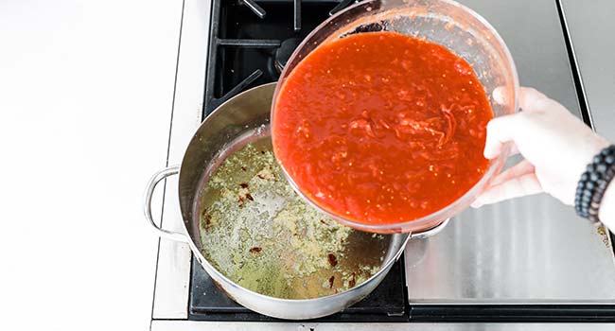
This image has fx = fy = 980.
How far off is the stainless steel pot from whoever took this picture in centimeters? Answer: 130.1 centimeters.
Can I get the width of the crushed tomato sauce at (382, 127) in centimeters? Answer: 21.7 centimeters.
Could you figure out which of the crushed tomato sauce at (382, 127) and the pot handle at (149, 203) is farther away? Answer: The pot handle.
